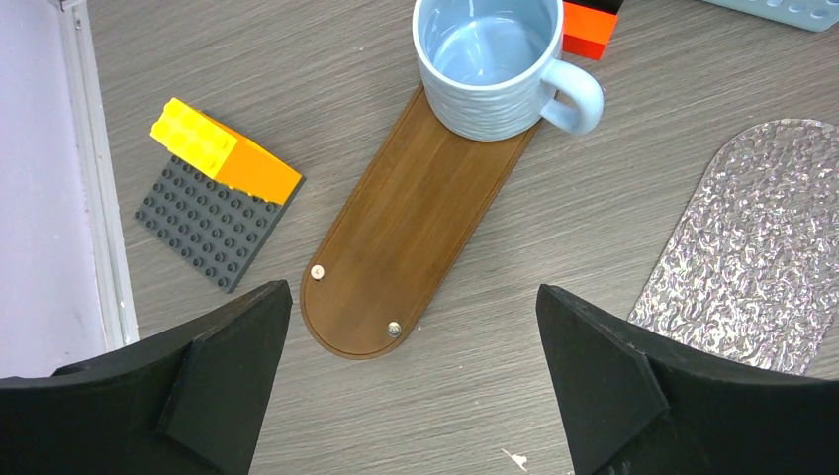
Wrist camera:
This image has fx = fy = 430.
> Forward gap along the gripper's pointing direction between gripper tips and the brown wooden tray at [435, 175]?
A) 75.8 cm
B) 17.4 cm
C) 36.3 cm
B)
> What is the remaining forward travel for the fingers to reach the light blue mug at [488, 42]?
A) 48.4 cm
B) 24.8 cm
B)
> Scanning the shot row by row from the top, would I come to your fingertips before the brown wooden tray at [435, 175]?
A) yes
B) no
B)
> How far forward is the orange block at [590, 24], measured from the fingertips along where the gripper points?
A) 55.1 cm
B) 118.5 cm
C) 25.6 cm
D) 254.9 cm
C)
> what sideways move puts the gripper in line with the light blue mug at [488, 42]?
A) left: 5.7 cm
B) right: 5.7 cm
B)
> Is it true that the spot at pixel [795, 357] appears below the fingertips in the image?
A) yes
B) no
A)
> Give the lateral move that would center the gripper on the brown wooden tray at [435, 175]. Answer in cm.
Right: 1.7 cm.
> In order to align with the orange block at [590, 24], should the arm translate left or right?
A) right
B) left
A)
